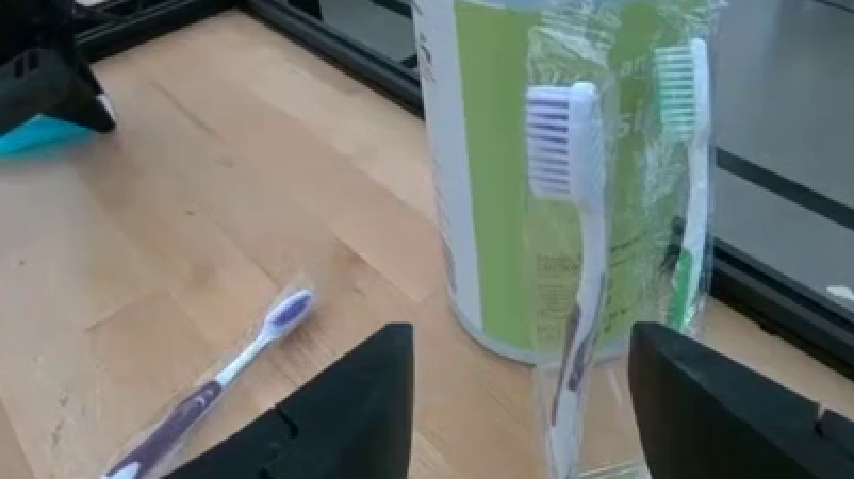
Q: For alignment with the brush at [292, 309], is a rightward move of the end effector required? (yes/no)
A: no
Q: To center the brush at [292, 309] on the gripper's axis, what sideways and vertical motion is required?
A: left by 3.7 inches / down by 4.1 inches
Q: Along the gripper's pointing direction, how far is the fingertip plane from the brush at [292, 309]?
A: 8.5 inches
